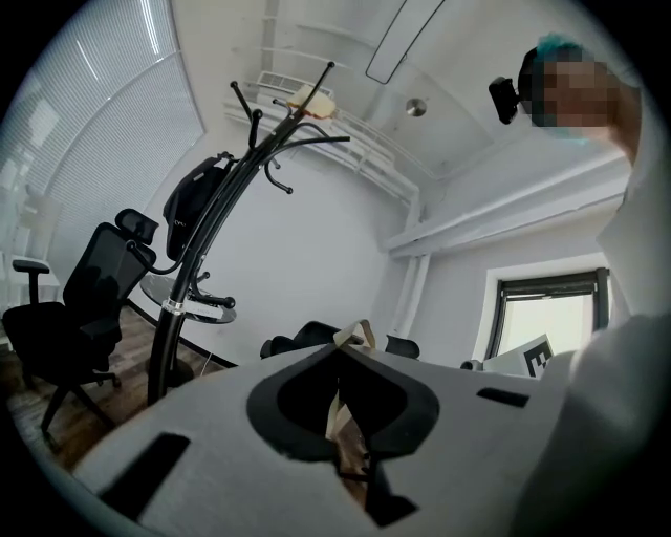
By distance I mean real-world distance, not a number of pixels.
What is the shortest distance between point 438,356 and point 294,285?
5.159ft

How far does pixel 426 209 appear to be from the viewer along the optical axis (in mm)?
1948

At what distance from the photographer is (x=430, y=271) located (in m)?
1.648

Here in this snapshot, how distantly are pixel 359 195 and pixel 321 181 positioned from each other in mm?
549

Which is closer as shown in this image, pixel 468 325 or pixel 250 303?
pixel 468 325

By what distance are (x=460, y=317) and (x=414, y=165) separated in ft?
6.297

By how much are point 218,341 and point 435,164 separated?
349.0 centimetres

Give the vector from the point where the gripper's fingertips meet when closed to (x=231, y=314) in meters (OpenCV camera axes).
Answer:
(-0.839, 0.325, 0.986)

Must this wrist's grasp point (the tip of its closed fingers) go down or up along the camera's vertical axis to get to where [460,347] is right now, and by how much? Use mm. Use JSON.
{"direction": "down", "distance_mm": 602}

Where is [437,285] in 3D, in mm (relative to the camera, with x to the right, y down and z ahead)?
(1063, 202, 1486)

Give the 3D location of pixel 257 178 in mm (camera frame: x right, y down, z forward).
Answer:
(-999, -1118, 1744)

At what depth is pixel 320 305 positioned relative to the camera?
1.736 m

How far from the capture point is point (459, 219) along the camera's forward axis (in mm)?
1014

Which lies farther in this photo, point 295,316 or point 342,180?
point 342,180

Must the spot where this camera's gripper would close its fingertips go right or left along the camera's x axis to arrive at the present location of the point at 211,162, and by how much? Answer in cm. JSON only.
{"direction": "left", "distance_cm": 32.3}

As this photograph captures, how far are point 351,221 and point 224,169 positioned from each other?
174.6 cm

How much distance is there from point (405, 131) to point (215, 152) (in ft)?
8.352

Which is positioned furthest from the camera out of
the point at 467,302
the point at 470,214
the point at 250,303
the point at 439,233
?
the point at 250,303

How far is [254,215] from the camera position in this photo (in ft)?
5.498

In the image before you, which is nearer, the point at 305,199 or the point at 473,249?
the point at 473,249

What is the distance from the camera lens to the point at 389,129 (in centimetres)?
159.1

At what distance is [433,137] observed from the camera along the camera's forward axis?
146.5 centimetres

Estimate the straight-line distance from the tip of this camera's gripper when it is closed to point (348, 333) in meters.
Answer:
0.005

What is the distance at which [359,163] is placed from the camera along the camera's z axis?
1730 mm

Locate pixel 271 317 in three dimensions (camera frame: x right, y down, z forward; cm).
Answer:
(-69.1, 54.1, 157.5)

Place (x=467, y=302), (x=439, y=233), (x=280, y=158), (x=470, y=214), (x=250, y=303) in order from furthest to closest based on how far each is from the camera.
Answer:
(x=280, y=158) → (x=250, y=303) → (x=439, y=233) → (x=467, y=302) → (x=470, y=214)

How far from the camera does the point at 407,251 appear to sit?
69.68 inches
